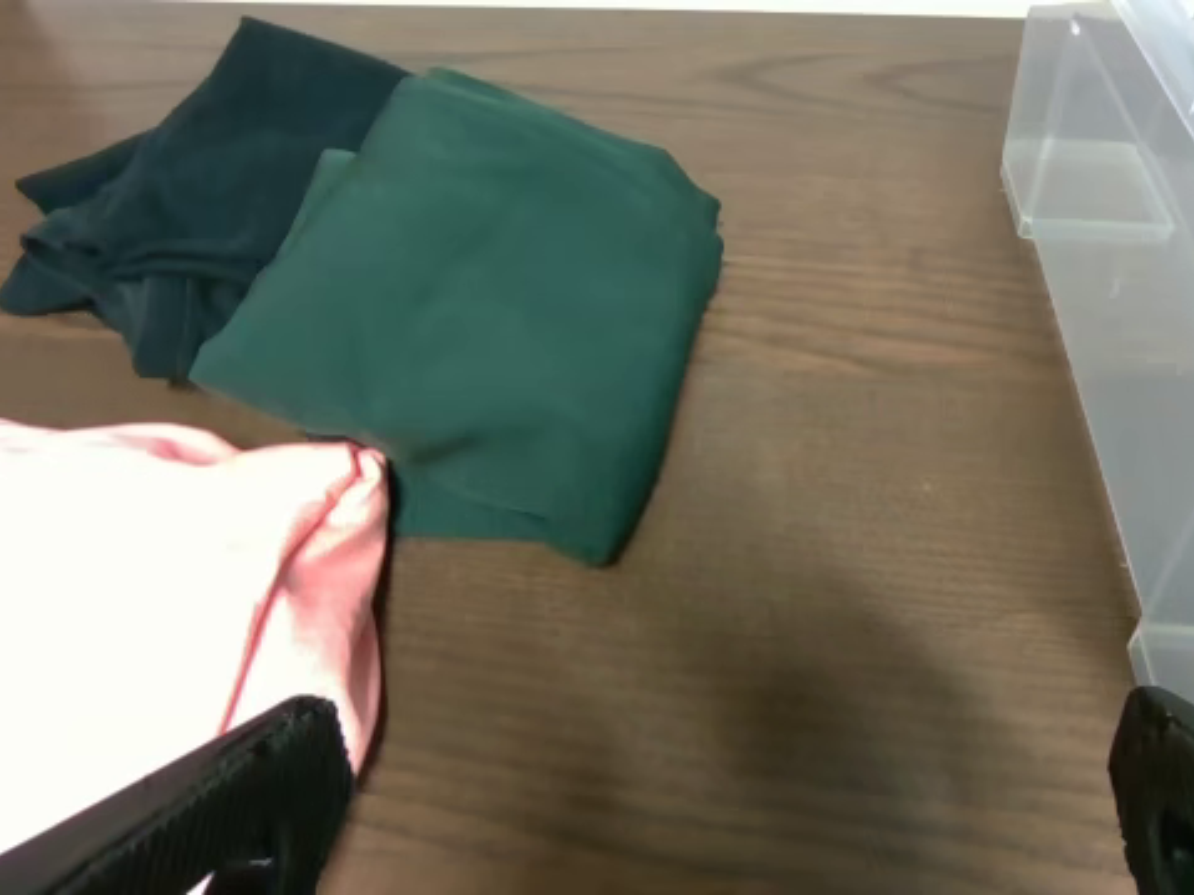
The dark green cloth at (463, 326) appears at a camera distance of 23.8 cm.
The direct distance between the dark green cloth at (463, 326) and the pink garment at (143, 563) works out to 10.2 cm.
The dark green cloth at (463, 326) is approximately 12.3 cm in width.
